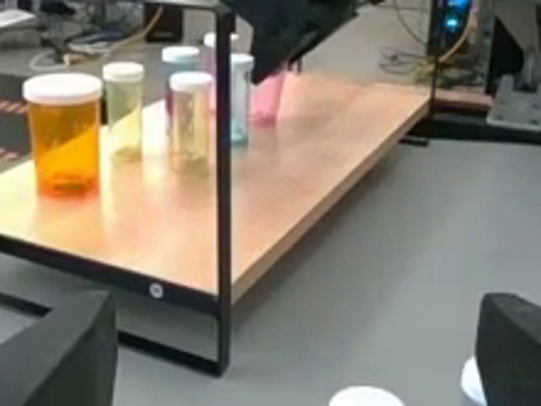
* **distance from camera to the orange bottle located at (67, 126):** 47 cm.
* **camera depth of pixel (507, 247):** 54 cm.
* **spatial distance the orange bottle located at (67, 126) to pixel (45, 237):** 8 cm.
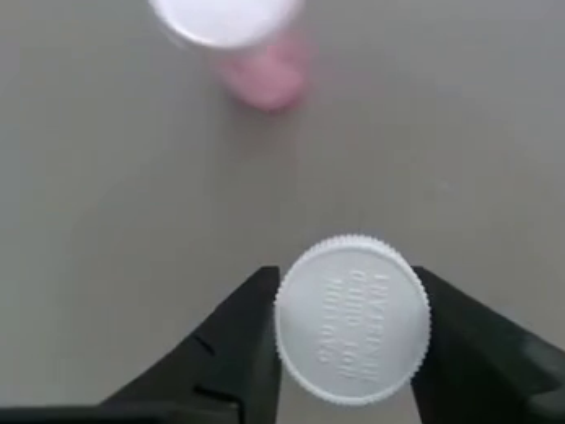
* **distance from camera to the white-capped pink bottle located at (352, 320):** 9 cm.
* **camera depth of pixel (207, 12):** 9 cm.
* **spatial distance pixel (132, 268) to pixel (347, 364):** 9 cm.
